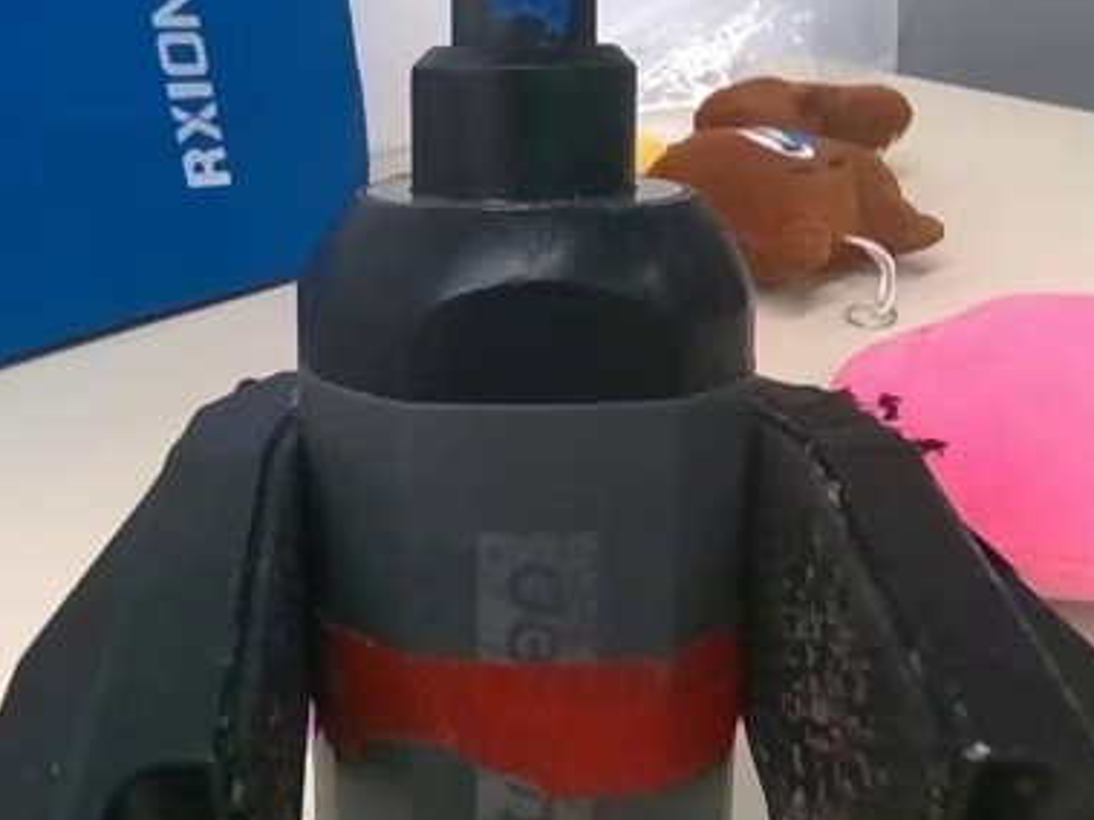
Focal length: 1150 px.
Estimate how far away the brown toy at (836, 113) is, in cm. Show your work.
Real size ≈ 9.3 cm
Opposite edges: (710, 97), (911, 123)
Size in the image = √((911 − 710)² + (123 − 97)²) = 203 px
Depth = focal length × real size / size in the image = 1150 × 9.3 / 203 = 52.7 cm
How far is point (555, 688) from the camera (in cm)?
7.8
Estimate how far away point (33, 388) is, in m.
0.42
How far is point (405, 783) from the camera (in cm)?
8.3
